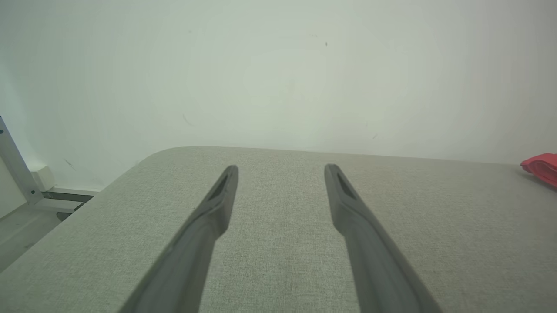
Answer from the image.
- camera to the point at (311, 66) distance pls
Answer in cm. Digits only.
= 58.2
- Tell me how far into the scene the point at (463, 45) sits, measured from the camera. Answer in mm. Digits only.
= 541
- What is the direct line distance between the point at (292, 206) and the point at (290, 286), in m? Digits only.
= 0.114
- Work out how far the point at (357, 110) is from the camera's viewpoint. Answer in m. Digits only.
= 0.628
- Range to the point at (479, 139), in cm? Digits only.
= 64.9
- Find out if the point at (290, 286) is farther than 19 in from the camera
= no
